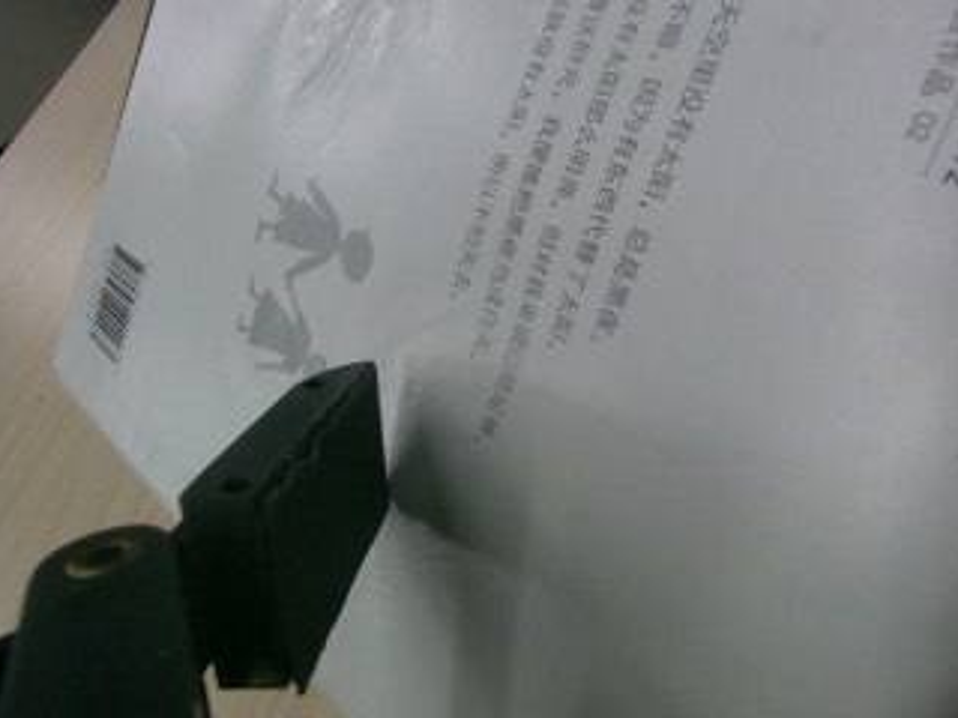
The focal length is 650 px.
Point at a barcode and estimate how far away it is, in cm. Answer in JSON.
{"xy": [115, 303], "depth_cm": 15.3}
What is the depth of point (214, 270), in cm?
12.4
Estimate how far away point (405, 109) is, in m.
0.099
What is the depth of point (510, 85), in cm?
9.9
